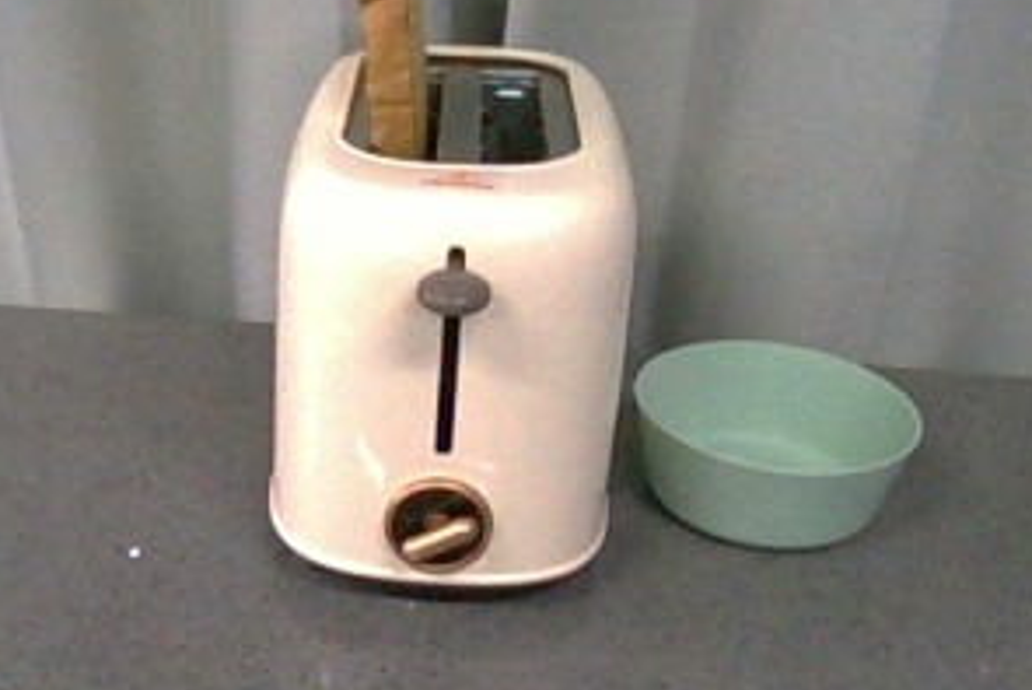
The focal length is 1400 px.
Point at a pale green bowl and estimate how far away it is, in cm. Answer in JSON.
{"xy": [774, 439], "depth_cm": 65.7}
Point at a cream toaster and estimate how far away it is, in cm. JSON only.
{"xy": [456, 320], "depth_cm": 47.0}
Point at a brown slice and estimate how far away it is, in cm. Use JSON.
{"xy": [393, 22], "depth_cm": 50.4}
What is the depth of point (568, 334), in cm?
47.9
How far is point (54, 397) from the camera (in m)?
0.699
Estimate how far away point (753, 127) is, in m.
0.691
